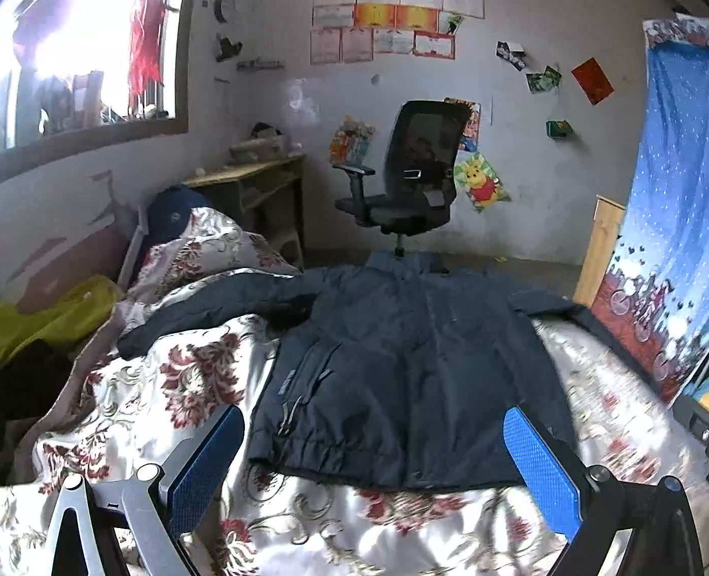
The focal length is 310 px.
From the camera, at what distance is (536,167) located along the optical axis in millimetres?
1858

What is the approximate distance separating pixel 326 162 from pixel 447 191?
982 mm

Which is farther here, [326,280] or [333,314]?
[326,280]

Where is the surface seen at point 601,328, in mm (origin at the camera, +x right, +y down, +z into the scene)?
(497, 71, 474)

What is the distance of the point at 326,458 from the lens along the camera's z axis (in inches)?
13.41

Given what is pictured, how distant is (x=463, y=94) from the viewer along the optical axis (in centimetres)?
169.7

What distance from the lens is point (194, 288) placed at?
0.70m

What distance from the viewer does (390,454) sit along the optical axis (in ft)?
1.19

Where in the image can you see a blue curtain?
(698, 218)

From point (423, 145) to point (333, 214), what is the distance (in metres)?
1.09

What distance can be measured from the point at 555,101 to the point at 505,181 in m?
0.80

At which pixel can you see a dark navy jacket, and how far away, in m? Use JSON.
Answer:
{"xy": [410, 370], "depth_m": 0.491}

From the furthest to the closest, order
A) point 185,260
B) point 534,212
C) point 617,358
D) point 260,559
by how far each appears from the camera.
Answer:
point 534,212
point 185,260
point 617,358
point 260,559

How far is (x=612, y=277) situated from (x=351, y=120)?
5.796 feet

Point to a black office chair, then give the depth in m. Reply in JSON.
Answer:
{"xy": [410, 178], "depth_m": 1.227}

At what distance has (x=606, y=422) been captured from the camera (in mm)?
368

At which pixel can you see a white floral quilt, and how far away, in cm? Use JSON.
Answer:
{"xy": [188, 380], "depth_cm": 37.9}

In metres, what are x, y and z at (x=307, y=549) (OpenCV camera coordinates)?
(-0.057, 0.281, 0.244)

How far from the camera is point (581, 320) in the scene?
52.0 centimetres

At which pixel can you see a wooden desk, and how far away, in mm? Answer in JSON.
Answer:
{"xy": [253, 188], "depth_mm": 1268}

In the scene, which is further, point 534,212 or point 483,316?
point 534,212

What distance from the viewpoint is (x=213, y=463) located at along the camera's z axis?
79mm
